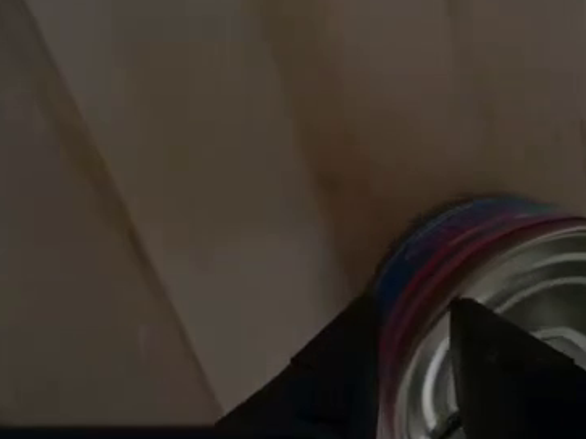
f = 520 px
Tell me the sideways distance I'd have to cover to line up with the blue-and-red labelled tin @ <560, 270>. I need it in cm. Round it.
4 centimeters to the right
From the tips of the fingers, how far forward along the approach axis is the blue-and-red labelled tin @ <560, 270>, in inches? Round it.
1 inch
